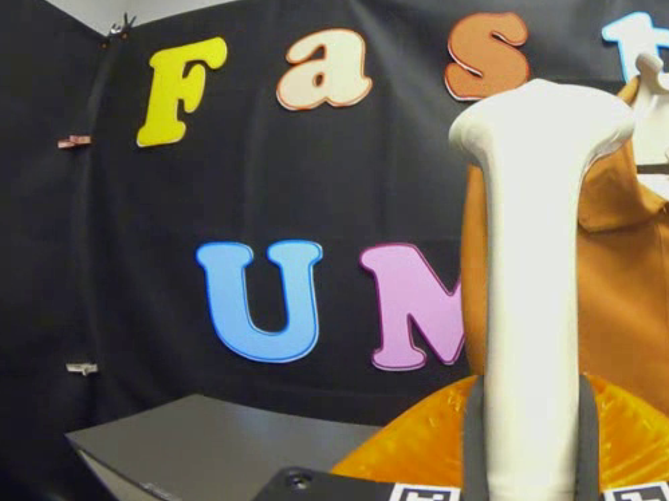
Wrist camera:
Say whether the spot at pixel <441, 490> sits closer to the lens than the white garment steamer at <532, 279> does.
Yes
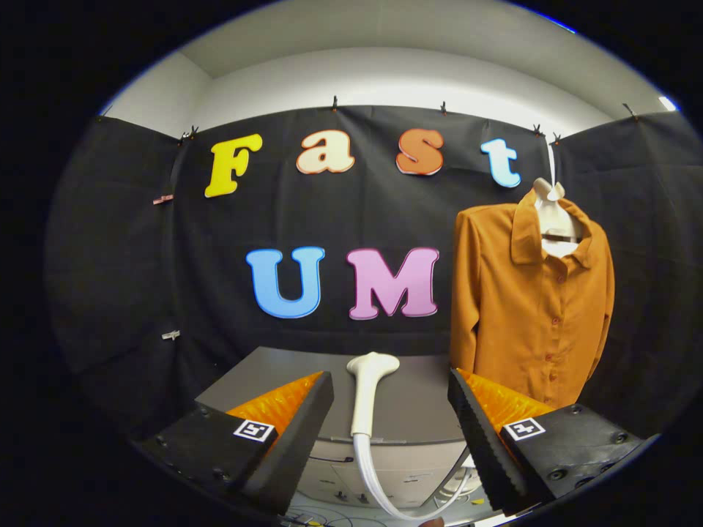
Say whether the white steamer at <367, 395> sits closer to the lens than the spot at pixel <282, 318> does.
Yes
